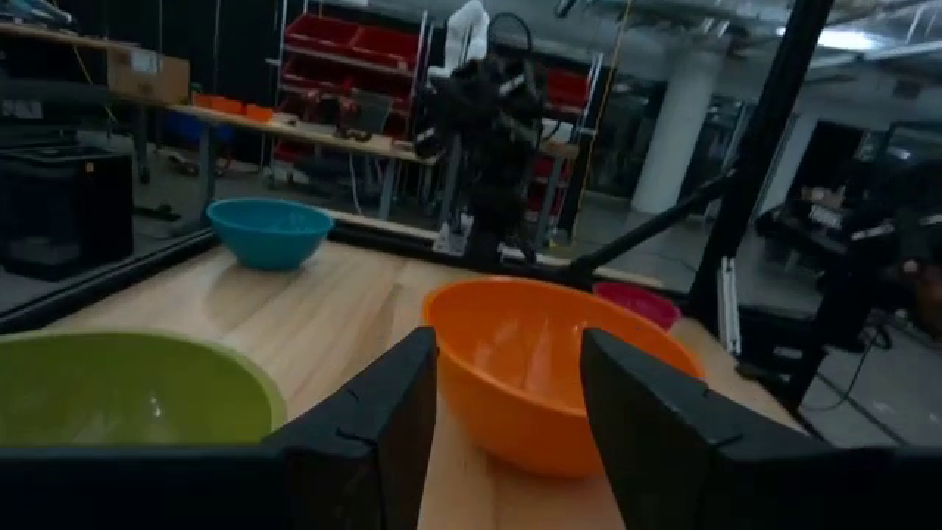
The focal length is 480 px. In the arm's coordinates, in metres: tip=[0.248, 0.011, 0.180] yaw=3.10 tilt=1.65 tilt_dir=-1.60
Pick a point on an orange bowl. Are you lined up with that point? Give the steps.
Orange bowl: pixel (545, 354)
Going straight down, the gripper lands: below the image
Error right in the image ≈ 0.084 m
Error up in the image ≈ 0.314 m
Image right, in the arm's axes = (cos(yaw), sin(yaw)) = (cos(3.10), sin(3.10)) = (-0.999, 0.042)
Image up, in the arm's axes = (-sin(yaw), cos(yaw)) = (-0.042, -0.999)
Move = error right × image right + error up × image up = 0.084 × (-0.999, 0.042) + 0.314 × (-0.042, -0.999) = (-0.097, -0.310) m
Goal = tip + move = (0.248, 0.011) + (-0.097, -0.310) = (0.151, -0.299) m
Length of the move = √((-0.097)² + (-0.310)²) = 0.325 m
Lined up (within 0.02 m)? 0.325 ≥ 0.02, so no
